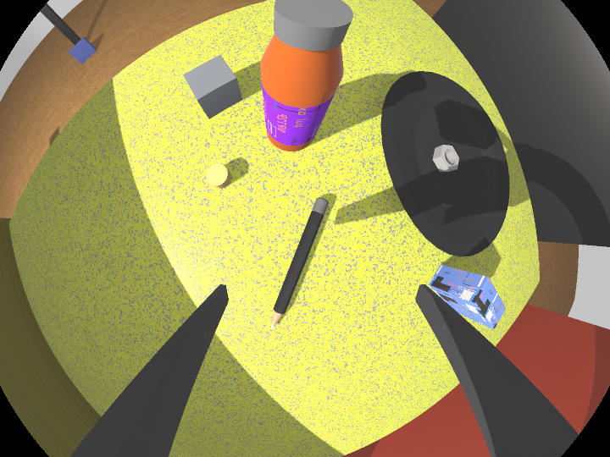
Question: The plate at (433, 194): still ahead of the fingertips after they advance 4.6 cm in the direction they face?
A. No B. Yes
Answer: B

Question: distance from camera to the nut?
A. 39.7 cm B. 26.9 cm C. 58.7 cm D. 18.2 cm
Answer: D

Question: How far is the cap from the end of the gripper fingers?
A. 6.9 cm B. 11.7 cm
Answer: B

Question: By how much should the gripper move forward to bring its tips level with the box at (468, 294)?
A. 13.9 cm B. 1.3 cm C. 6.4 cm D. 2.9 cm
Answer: D

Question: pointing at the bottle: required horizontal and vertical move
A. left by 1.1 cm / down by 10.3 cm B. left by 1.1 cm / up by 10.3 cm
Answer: B

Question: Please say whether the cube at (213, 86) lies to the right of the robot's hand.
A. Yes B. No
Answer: B

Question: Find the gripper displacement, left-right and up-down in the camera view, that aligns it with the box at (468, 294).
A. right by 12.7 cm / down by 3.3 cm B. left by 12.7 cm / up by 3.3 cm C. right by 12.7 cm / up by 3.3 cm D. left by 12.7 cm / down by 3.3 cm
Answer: A

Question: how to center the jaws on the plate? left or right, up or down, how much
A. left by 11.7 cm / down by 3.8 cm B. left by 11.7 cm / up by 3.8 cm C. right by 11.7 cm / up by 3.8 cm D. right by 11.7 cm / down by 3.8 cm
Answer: C

